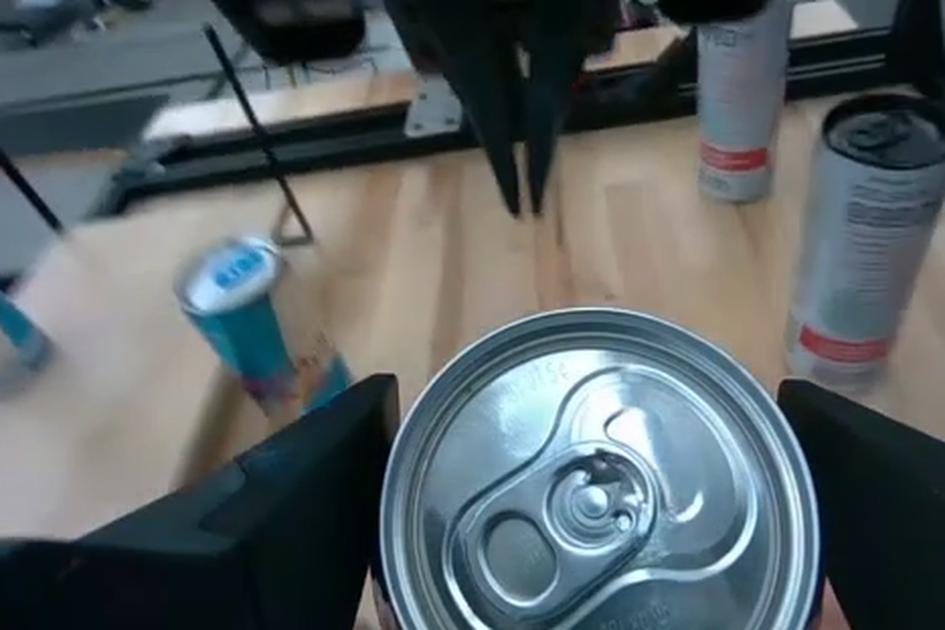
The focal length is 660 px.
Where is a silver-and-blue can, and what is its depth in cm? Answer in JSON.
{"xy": [255, 317], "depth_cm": 30.5}
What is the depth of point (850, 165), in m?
0.266
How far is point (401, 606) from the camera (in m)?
0.078
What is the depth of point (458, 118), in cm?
59.6
